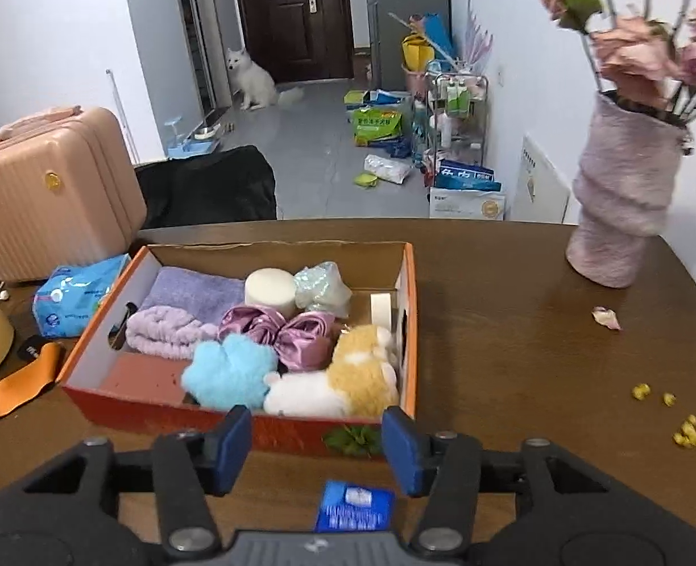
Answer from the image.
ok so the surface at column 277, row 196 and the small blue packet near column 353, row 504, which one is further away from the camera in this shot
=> the surface at column 277, row 196
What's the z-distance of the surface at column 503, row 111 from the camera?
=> 61.6 inches
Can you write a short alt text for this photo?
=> Two robot arms reach toward an open box of soft items on a table, with a white cat sitting in the background.
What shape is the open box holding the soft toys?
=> The open box is rectangular with low sides.
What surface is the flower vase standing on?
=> A dark brown wooden table
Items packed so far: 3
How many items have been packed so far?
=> 3 items
